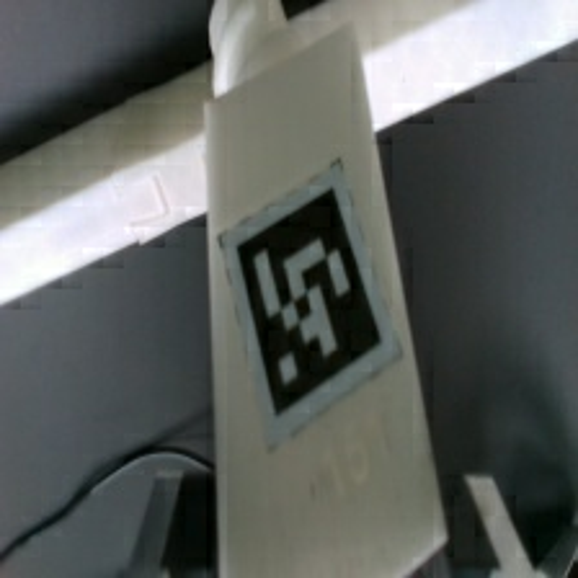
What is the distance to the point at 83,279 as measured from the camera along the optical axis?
22.1 centimetres

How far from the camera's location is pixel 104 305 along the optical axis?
0.754ft

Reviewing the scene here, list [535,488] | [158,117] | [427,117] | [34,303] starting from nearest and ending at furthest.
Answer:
1. [158,117]
2. [427,117]
3. [34,303]
4. [535,488]

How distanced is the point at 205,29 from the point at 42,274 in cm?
9.0

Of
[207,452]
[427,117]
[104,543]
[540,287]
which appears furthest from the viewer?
[104,543]

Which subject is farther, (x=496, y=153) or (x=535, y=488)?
(x=535, y=488)

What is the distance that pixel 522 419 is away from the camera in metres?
0.327

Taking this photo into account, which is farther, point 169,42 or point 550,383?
point 550,383

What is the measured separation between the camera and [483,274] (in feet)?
0.818

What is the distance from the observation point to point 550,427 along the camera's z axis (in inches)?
13.25

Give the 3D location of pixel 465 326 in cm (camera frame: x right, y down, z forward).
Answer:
(11.4, 1.6, 26.9)

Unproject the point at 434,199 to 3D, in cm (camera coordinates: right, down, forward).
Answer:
(7.6, -2.6, 22.0)

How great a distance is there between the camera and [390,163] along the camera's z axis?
207mm

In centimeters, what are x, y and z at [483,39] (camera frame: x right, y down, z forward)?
(6.9, -5.0, 14.9)

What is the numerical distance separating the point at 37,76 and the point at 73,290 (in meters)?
0.074

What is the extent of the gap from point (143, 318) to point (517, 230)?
0.717 ft

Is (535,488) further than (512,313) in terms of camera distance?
Yes

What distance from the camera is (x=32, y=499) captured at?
0.305 m

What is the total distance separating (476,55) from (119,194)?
0.454 feet

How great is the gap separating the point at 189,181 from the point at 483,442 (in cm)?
28.2

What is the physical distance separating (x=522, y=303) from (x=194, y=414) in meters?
0.221

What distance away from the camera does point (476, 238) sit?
236 mm

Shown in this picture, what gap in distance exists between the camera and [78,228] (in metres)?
0.165
